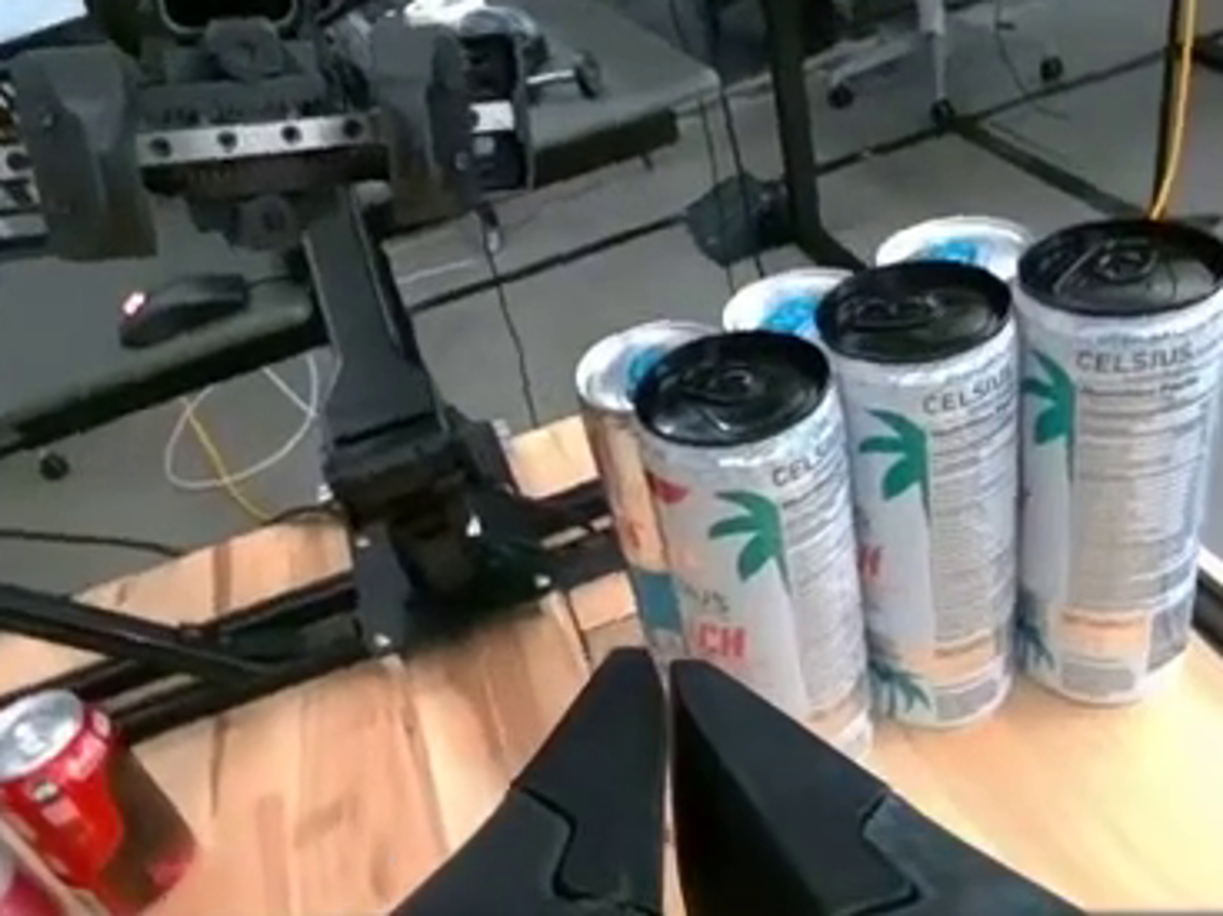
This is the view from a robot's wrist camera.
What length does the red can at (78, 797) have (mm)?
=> 129 millimetres
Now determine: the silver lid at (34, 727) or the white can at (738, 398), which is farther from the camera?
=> the silver lid
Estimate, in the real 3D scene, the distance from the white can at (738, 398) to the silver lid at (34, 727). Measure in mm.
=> 416 millimetres
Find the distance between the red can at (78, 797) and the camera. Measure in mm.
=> 525 millimetres
